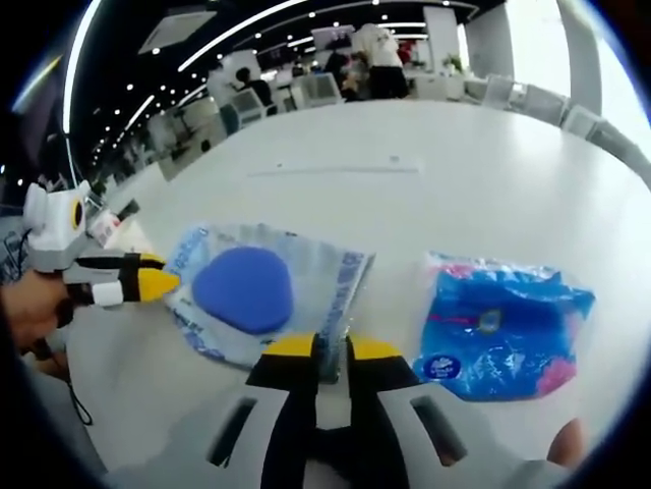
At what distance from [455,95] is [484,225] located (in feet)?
9.599

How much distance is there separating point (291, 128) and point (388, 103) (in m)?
0.359

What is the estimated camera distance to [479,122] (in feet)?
1.289

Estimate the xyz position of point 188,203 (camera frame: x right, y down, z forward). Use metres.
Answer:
(-0.285, -0.075, 0.366)

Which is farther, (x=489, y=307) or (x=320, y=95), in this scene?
(x=320, y=95)

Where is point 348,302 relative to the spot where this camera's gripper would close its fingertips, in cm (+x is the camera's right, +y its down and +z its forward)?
(0.0, -1.7, 0.3)

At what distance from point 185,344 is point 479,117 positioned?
76.2cm

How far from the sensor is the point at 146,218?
39.7 cm

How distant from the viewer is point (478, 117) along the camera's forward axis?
42.7cm

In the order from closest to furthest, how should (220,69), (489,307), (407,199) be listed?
(489,307) < (407,199) < (220,69)

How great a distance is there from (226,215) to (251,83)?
9.165 feet

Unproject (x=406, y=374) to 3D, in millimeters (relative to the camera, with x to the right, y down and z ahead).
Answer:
(29, 51, 67)

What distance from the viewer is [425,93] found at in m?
2.024

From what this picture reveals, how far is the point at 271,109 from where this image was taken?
2.363m

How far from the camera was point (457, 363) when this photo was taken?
9.2 centimetres

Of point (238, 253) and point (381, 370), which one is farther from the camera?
point (238, 253)

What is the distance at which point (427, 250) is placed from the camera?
0.554 feet

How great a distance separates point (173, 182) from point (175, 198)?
192mm

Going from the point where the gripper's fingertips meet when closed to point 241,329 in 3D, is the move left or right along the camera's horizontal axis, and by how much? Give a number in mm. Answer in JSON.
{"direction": "left", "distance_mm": 78}

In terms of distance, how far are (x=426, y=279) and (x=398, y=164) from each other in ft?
0.632

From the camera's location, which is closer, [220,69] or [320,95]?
[320,95]

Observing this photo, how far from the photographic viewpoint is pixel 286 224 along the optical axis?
9.23 inches

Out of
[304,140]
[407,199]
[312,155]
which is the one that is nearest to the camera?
[407,199]

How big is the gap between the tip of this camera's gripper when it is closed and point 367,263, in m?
0.048

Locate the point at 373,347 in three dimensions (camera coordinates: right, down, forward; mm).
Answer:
(20, 49, 89)

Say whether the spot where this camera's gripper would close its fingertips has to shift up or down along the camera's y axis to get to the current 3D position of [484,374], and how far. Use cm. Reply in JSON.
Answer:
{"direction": "down", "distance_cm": 2.1}

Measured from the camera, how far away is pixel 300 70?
2.649 m
